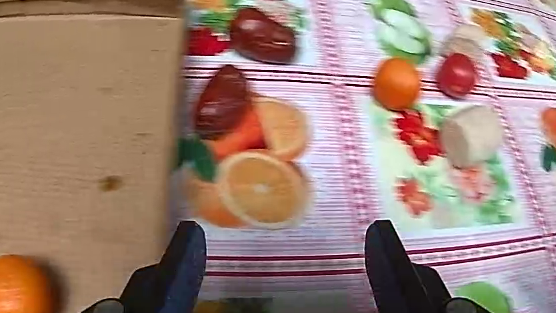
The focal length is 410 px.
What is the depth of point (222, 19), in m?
0.287
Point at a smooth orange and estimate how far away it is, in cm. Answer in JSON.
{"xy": [395, 87], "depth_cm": 23.8}
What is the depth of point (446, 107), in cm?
26.5
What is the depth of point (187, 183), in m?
0.205
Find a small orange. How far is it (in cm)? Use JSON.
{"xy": [13, 285], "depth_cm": 12.8}
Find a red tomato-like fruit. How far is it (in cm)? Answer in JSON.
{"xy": [458, 75], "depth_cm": 25.6}
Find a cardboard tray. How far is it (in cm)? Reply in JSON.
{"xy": [13, 123], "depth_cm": 20.2}
